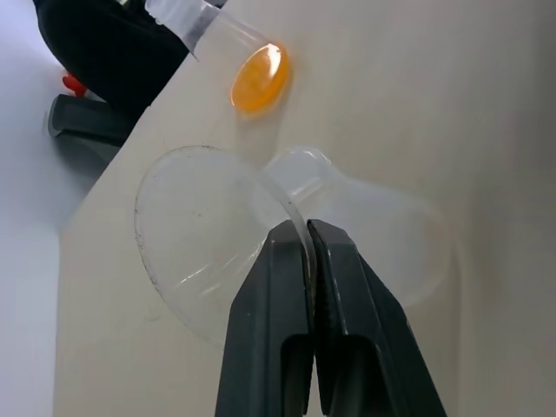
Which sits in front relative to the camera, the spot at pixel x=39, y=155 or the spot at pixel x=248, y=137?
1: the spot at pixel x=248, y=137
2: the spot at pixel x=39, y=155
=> 1
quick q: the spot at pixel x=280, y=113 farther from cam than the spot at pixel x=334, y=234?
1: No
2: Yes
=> 2
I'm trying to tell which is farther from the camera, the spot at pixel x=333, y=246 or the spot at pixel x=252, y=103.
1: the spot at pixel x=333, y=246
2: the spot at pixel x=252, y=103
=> 2
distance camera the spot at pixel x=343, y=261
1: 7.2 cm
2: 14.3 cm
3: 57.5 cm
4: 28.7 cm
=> 1
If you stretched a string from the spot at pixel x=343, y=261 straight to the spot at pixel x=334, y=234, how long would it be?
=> 1.2 cm.
